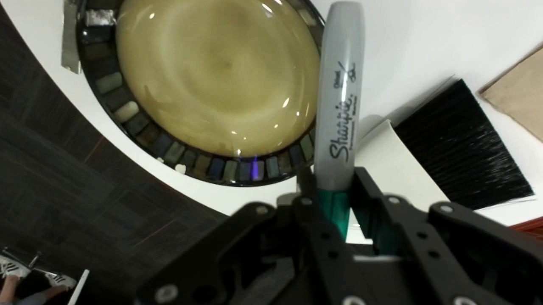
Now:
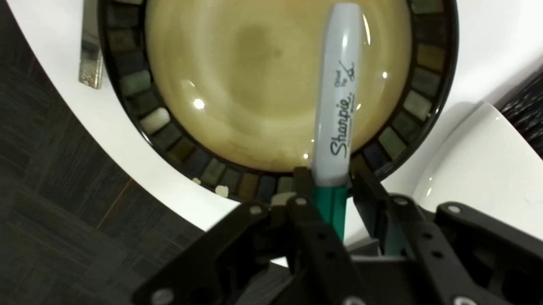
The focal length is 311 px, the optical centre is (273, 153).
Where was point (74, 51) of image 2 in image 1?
[57, 40]
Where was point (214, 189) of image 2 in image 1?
[174, 167]
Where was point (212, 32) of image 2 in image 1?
[173, 43]
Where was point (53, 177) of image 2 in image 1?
[39, 110]
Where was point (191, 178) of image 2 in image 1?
[156, 158]
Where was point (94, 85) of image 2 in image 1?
[75, 71]
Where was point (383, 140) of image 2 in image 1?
[302, 143]
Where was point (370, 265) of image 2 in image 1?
on the gripper
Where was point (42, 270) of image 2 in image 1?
[33, 195]
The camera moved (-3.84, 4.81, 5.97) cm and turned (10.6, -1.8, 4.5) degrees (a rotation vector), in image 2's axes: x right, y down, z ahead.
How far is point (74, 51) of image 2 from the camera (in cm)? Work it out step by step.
Same point in image 1: (57, 40)
Lens distortion: small
Without the rotation = (57, 40) rotated by (-10.6, 1.8, -4.5) degrees = (74, 119)
Disparity in y = 119 - 51 = 68 px
Pixels from centre = 119 - 153 = -34 px
Depth = (focal length * move down - pixels from centre * move ahead) / disparity = (311 * 4.81 - (-34) * 5.97) / 68 = (1495.91 - (-202.98)) / 68 = 1698.89 / 68 = 25.0 cm
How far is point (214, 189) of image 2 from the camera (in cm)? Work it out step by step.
Same point in image 1: (174, 167)
Lens distortion: small
Without the rotation = (174, 167) rotated by (-10.6, 1.8, -4.5) degrees = (186, 233)
Disparity in y = 233 - 189 = 44 px
Pixels from centre = 233 - 153 = 80 px
Depth = (focal length * move down - pixels from centre * move ahead) / disparity = (311 * 4.81 - 80 * 5.97) / 44 = (1495.91 - 477.6) / 44 = 1018.31 / 44 = 23.1 cm
